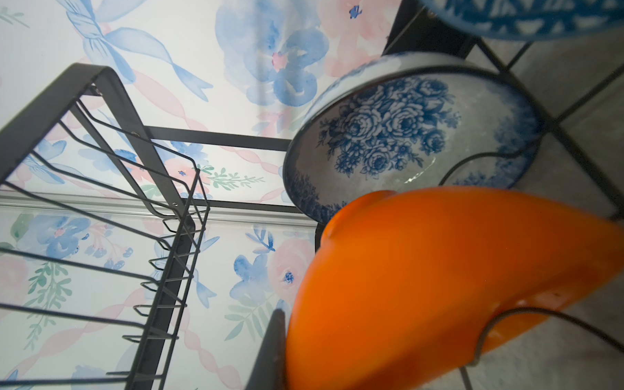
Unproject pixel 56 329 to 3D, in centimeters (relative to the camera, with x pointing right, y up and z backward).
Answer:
(-51.0, -25.1, -42.0)

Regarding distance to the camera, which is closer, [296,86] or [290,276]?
[296,86]

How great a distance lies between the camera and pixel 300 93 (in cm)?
32.9

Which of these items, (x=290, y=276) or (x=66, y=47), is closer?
(x=66, y=47)

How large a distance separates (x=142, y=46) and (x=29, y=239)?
0.574 meters

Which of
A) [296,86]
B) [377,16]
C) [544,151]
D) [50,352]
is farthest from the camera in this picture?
[50,352]

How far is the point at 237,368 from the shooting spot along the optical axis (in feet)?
1.499

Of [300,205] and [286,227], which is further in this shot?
[286,227]

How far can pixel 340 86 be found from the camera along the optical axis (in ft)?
0.315

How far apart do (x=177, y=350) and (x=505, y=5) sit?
609 millimetres

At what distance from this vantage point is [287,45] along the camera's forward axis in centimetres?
27.6

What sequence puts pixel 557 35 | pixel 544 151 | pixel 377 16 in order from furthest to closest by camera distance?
pixel 377 16, pixel 544 151, pixel 557 35

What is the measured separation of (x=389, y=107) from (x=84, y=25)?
0.361m

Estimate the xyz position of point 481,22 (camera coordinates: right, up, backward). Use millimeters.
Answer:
(50, 48, -72)

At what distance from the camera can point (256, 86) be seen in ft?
1.044

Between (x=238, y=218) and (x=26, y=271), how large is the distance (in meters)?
0.465

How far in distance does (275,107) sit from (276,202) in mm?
274

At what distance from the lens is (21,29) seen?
0.814 feet

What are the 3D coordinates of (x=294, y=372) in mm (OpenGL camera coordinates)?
(-5, -44, -61)

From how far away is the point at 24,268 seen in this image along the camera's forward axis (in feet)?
1.503

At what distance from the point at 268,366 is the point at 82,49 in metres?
0.414

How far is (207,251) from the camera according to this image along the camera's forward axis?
0.557 meters

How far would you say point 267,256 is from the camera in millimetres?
579
